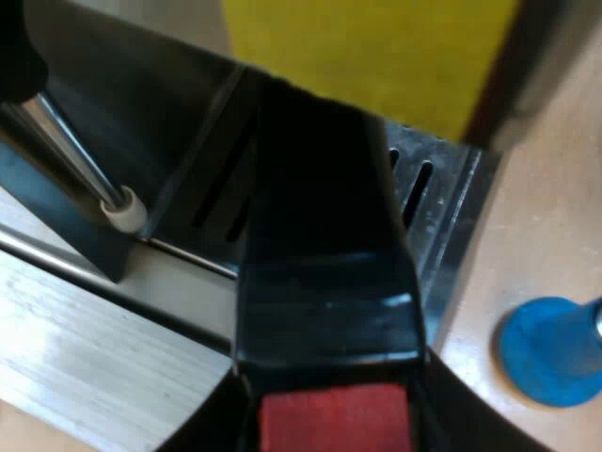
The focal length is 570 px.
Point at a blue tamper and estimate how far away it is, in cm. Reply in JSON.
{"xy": [553, 349], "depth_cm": 25.0}
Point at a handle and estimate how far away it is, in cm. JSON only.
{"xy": [320, 254], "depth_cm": 8.3}
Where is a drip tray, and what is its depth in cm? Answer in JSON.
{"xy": [442, 217], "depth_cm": 24.5}
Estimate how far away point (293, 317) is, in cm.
8.0
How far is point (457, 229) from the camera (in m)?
0.244
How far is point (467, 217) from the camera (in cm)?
24.7
